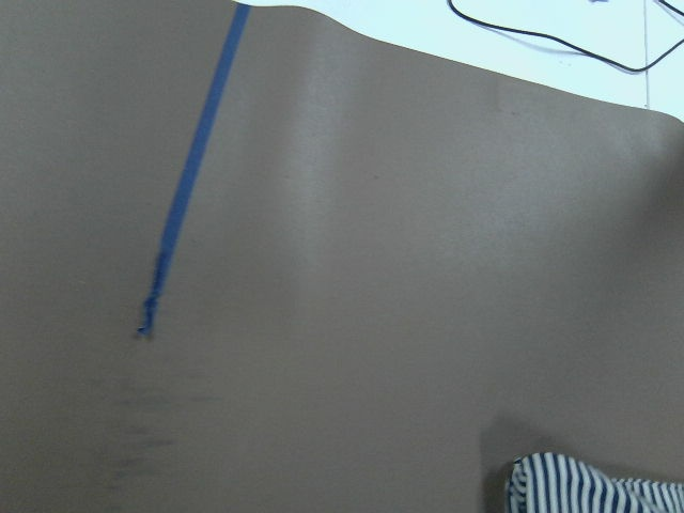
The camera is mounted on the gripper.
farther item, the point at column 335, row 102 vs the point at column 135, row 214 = The point at column 335, row 102
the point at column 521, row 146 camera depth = 14.6 in
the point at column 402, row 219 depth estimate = 13.3 in
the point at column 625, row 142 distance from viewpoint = 15.2 in
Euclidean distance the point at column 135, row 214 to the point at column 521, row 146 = 10.9 in
